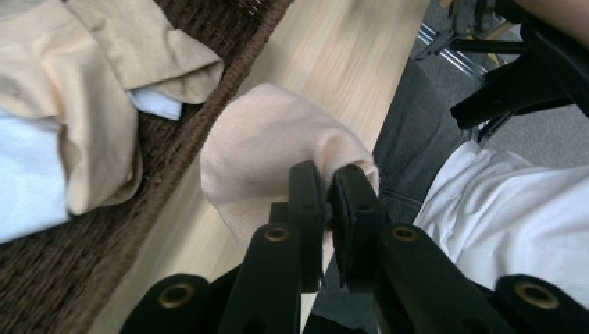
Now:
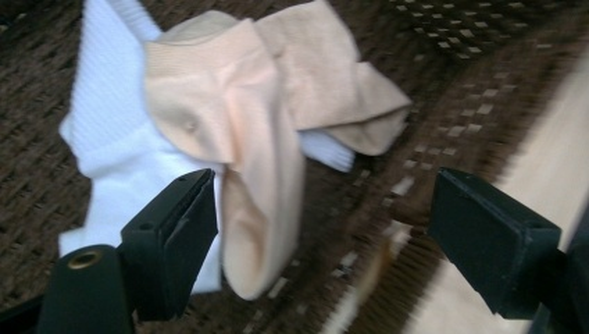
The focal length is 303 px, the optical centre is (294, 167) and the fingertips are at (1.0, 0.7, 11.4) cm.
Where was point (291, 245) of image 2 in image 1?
[122, 175]
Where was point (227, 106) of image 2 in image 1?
[45, 71]
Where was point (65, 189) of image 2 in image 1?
out of view
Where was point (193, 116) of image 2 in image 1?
[12, 80]
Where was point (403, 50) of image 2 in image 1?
[221, 19]
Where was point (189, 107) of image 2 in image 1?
[6, 73]
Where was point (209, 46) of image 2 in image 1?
[19, 21]
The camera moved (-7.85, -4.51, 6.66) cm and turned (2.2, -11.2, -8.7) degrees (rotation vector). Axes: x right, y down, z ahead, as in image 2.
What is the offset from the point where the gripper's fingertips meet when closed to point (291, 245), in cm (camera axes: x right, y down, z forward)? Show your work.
Same point in image 1: (122, 175)
Lens distortion: small
Corrected for the turn = (122, 175) rotated by (-2.2, 11.2, 8.7) degrees = (193, 166)
Parallax in x = 193 - 291 = -98 px
Pixels from centre = 193 - 294 = -101 px
Depth = (focal length * move right - pixels from centre * move ahead) / parallax = (303 * (-7.85) - (-101) * 6.66) / (-98) = (-2378.55 - (-672.66)) / (-98) = -1705.89 / (-98) = 17.4 cm
Right of the camera = (x - centre x) * depth / focal length = (291 - 294) * 17.4 / 303 = -0.2 cm
Down from the camera = (y - centre y) * depth / focal length = (245 - 167) * 17.4 / 303 = 4.5 cm
Offset = (right, down, depth) - fingertips = (-0.2, 4.5, 17.4) - (1.0, 0.7, 11.4) = (-1.2, 3.8, 6.0) cm
Would the fingertips close on that exact spot? no
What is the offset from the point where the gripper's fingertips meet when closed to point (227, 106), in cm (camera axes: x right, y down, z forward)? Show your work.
Same point in image 1: (45, 71)
Lens distortion: small
Corrected for the turn = (45, 71) rotated by (-2.2, 11.2, 8.7) degrees = (147, 67)
Parallax in x = 147 - 227 = -80 px
Pixels from centre = 147 - 294 = -147 px
Depth = (focal length * move right - pixels from centre * move ahead) / parallax = (303 * (-7.85) - (-147) * 6.66) / (-80) = (-2378.55 - (-979.02)) / (-80) = -1399.53 / (-80) = 17.5 cm
Right of the camera = (x - centre x) * depth / focal length = (227 - 294) * 17.5 / 303 = -3.9 cm
Down from the camera = (y - centre y) * depth / focal length = (106 - 167) * 17.5 / 303 = -3.5 cm
Offset = (right, down, depth) - fingertips = (-3.9, -3.5, 17.5) - (1.0, 0.7, 11.4) = (-4.9, -4.2, 6.1) cm
Would the fingertips close on that exact spot? no
